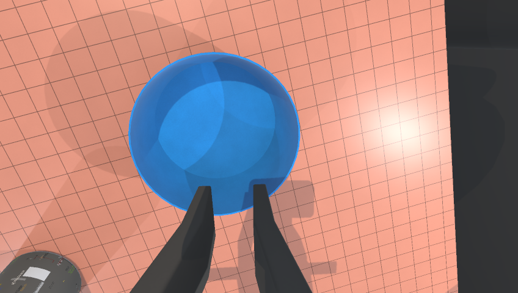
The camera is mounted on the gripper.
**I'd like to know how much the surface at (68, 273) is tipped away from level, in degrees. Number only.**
90

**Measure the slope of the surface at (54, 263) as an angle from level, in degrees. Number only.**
90

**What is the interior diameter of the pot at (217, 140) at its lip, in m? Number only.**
0.132

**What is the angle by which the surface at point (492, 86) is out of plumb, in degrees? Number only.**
0

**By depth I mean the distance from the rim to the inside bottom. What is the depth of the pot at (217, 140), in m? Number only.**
0.057

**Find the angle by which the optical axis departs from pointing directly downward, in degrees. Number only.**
19

